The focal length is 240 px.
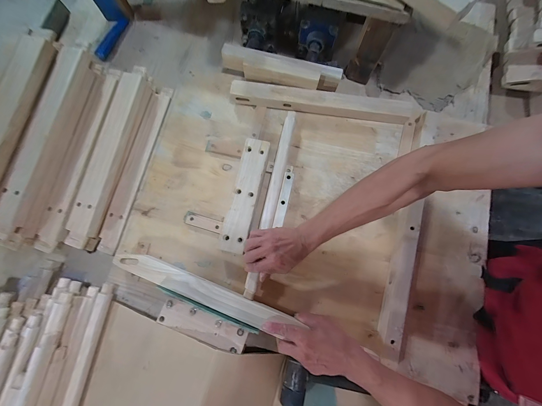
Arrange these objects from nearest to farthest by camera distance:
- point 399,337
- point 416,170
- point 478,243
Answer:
point 416,170, point 399,337, point 478,243

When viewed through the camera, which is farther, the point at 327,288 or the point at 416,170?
the point at 327,288

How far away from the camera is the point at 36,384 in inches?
16.10

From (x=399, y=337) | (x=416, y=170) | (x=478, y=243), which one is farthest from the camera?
(x=478, y=243)

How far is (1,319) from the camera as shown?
1.396 feet

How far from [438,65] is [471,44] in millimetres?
99

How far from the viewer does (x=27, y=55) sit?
468 millimetres

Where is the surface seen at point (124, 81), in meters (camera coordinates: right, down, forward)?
(-0.335, -0.278, 0.542)

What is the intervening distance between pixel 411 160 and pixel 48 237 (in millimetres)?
697

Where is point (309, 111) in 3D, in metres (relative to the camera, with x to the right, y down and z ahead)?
(0.094, -0.225, 0.583)

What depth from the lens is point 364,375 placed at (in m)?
0.38

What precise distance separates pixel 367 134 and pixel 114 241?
645 mm

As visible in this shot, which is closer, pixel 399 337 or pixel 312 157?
pixel 399 337

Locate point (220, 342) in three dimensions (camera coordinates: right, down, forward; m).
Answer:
(-0.093, 0.258, 0.437)

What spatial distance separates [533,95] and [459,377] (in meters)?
0.72

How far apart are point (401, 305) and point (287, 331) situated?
23.1 centimetres

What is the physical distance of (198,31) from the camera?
2.248ft

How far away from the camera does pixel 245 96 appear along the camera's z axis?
0.56 meters

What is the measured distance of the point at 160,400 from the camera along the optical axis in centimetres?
43.0

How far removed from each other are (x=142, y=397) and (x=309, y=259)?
0.40 meters

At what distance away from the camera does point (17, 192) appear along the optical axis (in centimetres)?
44.2

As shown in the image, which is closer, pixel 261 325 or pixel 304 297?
pixel 261 325

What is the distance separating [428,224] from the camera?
0.53m
